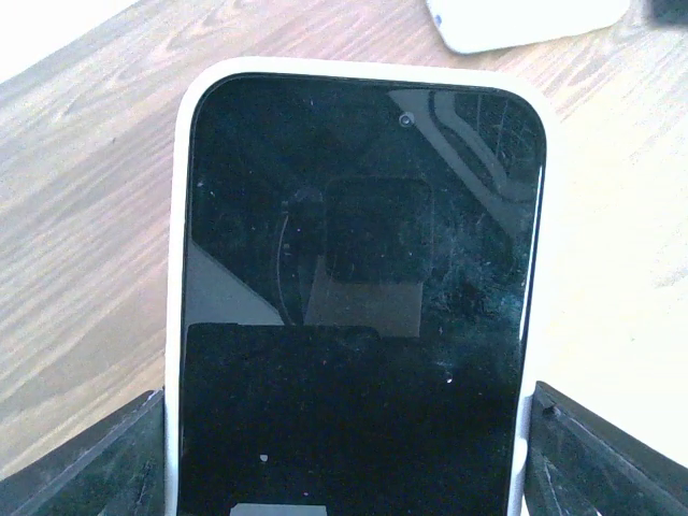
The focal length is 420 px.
The Euclidean distance from the surface at column 547, row 218 to the surface at column 282, row 301 measures 2 inches.
As the crow flies, the surface at column 46, row 294 to the surface at column 170, row 62 is 8 inches.
The distance between the lens and the surface at column 147, row 439 is 3 inches.
Measured from the camera, the surface at column 282, row 301 is 3 inches away.
The distance between the lens and the surface at column 170, row 62 is 13 inches.
